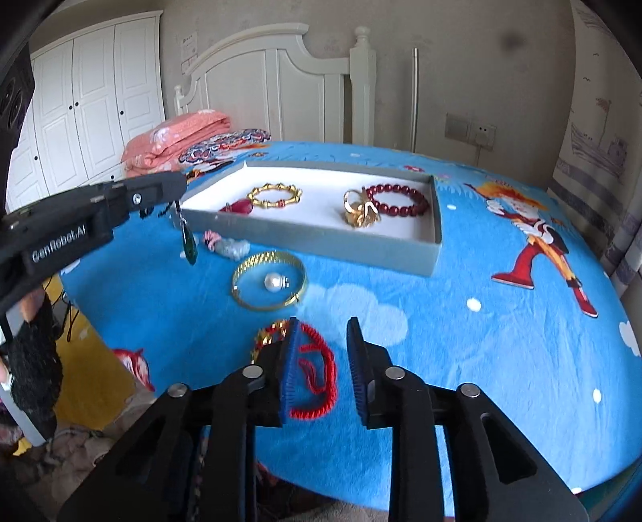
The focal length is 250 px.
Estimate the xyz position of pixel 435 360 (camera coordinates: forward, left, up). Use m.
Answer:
(0.132, -0.068, -0.058)

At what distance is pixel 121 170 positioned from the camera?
1.468 m

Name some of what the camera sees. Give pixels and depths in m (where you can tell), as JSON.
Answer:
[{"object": "gold bracelet", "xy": [275, 196]}, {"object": "gold bangle", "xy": [269, 281]}, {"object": "red cord bracelet", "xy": [317, 374]}, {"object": "grey tray", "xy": [321, 241], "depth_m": 0.201}, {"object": "bed", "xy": [502, 341], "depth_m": 0.134}]

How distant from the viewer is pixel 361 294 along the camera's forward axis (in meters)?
0.179

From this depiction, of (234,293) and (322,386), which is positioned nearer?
(322,386)

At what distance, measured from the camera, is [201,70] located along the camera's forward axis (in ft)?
3.382

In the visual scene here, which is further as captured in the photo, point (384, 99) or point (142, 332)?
point (384, 99)

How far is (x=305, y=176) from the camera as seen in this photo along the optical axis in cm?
33.9

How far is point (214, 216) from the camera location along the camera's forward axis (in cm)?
22.5

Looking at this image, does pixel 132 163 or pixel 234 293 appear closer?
pixel 234 293

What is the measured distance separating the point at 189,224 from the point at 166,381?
0.181m

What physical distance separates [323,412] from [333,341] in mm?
47

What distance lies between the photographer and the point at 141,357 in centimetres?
13.3

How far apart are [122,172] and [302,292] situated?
227.8 cm

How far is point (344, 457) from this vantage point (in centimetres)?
9.3

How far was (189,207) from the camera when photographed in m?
0.278

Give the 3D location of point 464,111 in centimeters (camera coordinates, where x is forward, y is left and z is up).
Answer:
(59.2, -46.1, 50.1)

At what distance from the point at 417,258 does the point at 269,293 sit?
114 mm
